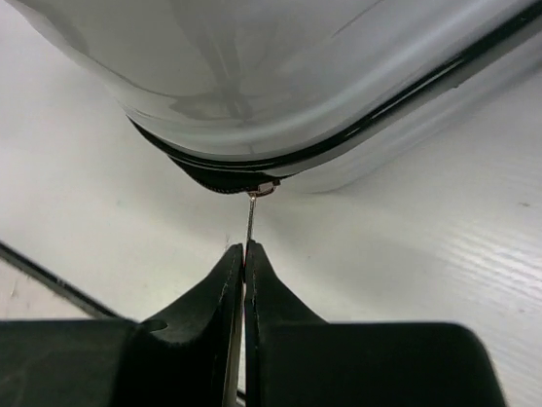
[request] What's the camera depth reading for the surface at x=276, y=223 in centimeters? Return JSON.
[reply] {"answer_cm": 25.9}
[request] What's the camera depth reading for the surface at x=3, y=72 in centimeters? Return JSON.
[reply] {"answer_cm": 38.7}
[request] What's the camera depth reading for the surface at x=437, y=285 in centimeters? Return JSON.
[reply] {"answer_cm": 22.0}
[request] What's the camera depth reading for the surface at x=186, y=244 in centimeters? Return JSON.
[reply] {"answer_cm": 27.6}
